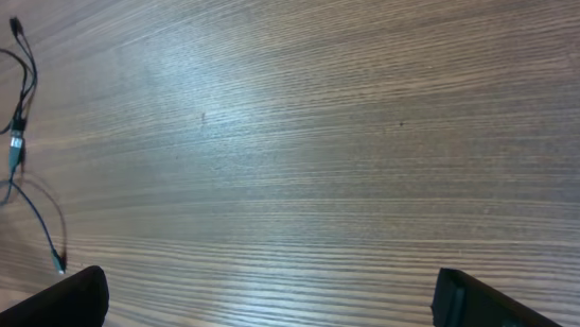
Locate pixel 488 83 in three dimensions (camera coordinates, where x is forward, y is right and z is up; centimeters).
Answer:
(25.7, 14.6, 5.9)

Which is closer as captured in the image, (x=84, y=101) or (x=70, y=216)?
(x=84, y=101)

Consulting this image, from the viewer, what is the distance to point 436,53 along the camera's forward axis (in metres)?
0.266

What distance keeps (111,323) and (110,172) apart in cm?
20.6

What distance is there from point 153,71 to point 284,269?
0.249 metres

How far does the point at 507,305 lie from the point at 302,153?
24.9cm

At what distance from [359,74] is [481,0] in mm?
99

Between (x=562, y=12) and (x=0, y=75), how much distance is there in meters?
0.629

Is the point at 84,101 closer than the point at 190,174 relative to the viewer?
No

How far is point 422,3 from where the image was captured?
10.39 inches

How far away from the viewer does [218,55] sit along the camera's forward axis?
332mm

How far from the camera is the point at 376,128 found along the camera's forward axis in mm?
290

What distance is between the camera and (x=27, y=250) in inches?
19.40

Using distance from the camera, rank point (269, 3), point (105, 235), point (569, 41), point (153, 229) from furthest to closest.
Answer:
point (105, 235), point (153, 229), point (269, 3), point (569, 41)

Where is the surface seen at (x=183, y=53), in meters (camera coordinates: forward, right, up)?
(0.346, -0.109, 0.113)

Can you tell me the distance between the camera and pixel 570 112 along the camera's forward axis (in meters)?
0.242

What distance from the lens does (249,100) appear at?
32.7 centimetres

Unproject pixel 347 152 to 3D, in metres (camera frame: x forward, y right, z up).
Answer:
(0.301, 0.049, 0.010)

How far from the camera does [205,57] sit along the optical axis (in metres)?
0.338

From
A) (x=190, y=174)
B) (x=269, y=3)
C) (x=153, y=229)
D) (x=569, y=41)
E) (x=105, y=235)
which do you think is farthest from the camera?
(x=105, y=235)

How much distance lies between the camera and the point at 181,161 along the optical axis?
366 mm

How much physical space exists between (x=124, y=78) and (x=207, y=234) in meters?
0.199
